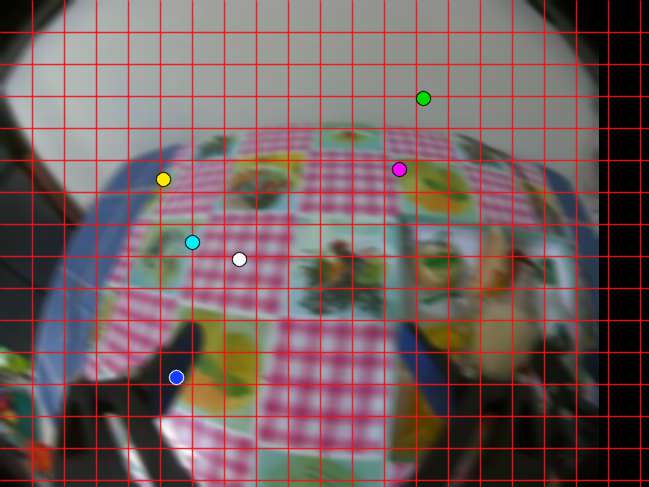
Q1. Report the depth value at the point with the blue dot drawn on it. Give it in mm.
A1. 74 millimeters

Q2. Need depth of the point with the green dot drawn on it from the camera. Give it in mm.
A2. 286 millimeters

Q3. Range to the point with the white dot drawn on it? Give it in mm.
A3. 252 millimeters

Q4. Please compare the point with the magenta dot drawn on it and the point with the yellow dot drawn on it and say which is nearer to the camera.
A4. the point with the magenta dot drawn on it

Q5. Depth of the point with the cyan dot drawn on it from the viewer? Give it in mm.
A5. 277 millimeters

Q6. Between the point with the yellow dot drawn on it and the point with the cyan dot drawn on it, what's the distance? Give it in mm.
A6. 209 millimeters

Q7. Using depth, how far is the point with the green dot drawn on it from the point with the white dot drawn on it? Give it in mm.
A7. 401 millimeters

